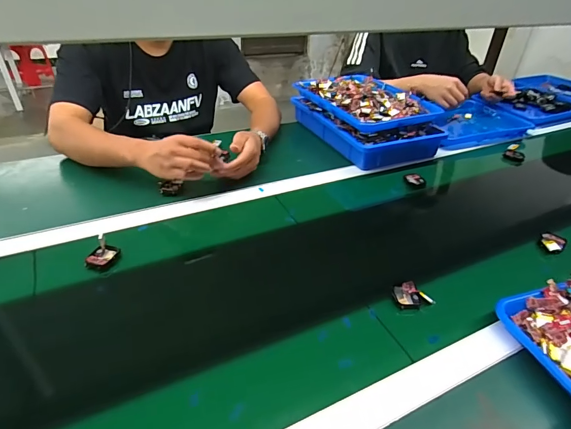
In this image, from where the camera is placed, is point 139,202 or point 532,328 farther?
point 139,202

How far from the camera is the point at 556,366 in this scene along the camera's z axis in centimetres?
40.3

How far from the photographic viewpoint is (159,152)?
0.655m

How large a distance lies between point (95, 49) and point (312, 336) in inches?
30.49

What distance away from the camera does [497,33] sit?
1862 millimetres

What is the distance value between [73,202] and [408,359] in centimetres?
74.6

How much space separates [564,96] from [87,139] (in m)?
1.542

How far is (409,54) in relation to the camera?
1.274 metres

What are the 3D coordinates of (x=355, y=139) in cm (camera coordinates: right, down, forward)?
(15.1, -16.3, 79.3)

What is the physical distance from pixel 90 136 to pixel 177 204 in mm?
234

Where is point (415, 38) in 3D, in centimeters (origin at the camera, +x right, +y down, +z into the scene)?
(44.2, -59.8, 123.9)

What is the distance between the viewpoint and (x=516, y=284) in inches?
24.89

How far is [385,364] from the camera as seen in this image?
1.427ft

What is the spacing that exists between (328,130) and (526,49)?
1.774 m

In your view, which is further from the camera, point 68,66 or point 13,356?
point 68,66

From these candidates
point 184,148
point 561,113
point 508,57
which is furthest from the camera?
point 508,57

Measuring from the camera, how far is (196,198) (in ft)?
2.323

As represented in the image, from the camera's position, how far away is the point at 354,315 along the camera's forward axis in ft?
1.608

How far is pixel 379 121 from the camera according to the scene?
0.810 m

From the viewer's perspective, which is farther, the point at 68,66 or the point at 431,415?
the point at 68,66

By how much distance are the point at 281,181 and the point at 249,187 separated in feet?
0.227

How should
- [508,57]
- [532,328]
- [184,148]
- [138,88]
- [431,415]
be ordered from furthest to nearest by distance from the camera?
[508,57] → [138,88] → [184,148] → [532,328] → [431,415]

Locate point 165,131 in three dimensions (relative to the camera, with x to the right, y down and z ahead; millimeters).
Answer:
(-331, -227, 1007)
